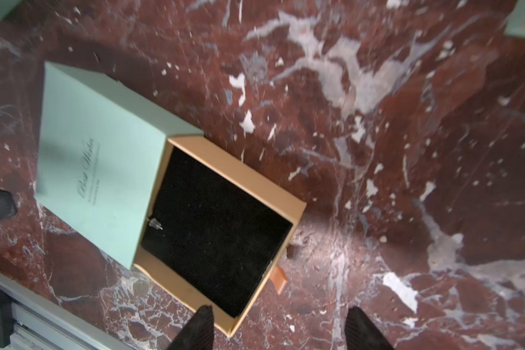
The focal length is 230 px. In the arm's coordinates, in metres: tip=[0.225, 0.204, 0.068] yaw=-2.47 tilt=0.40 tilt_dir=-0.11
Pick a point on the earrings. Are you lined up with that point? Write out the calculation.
Earrings: pixel (156, 224)
Spot straight below the gripper: (304, 252)
Offset right in the image ≈ -0.094 m
Offset up in the image ≈ 0.016 m
Image right, in the arm's axes = (cos(yaw), sin(yaw)) = (cos(-2.47), sin(-2.47)) = (-0.783, -0.622)
Image up, in the arm's axes = (-sin(yaw), cos(yaw)) = (0.622, -0.783)
Move = offset right × image right + offset up × image up = -0.094 × (-0.783, -0.622) + 0.016 × (0.622, -0.783) = (0.084, 0.046) m
Target = tip + move = (0.225, 0.204) + (0.084, 0.046) = (0.309, 0.250) m
Length of the move = √(0.084² + 0.046²) = 0.096 m
Lined up (within 0.02 m)? 0.096 ≥ 0.02, so no
